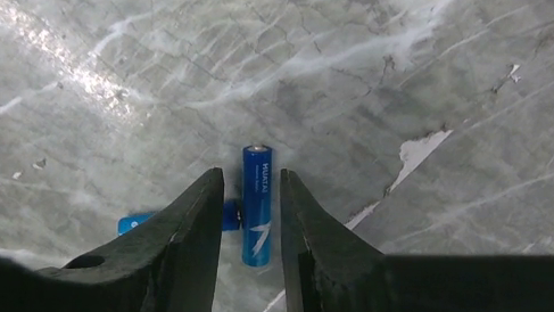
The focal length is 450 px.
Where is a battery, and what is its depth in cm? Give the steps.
Location: (255, 155)
Edges: (257, 145), (257, 265)
Size in pixels = 265 − 145 = 120 px
Physical size ≈ 4.4 cm
Distance from the camera = focal length × physical size ÷ size in pixels = 450 × 4.4 ÷ 120 = 16.5 cm
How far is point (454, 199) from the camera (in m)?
0.16
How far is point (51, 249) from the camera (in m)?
0.17
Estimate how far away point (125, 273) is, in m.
0.06
